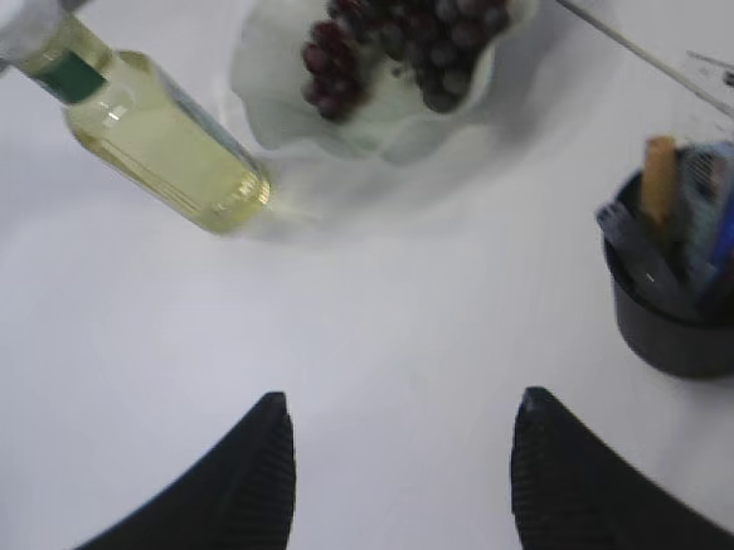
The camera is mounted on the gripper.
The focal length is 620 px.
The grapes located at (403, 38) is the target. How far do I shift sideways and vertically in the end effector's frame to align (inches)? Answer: Aligning the claw with the grapes located at (403, 38) in gripper coordinates takes 0.4in to the right and 1.9in up.
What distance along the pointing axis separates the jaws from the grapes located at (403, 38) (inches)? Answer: Estimated 13.4in.
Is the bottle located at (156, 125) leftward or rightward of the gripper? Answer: For the bottle located at (156, 125), it's left.
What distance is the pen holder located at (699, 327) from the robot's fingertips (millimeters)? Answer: 159mm in a straight line.
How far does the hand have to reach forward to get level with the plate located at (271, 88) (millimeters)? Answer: 385mm.
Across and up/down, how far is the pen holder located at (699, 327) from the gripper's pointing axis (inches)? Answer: Move the gripper 4.5in to the right and 1.6in down.
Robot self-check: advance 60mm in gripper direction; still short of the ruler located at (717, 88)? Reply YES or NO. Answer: YES
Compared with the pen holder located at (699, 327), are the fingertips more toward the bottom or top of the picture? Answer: The fingertips are closer to the bottom edge than the pen holder located at (699, 327).
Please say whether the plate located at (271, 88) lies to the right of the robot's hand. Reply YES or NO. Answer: NO
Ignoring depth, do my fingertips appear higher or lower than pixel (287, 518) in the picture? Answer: In the picture, the fingertips appear higher than pixel (287, 518).
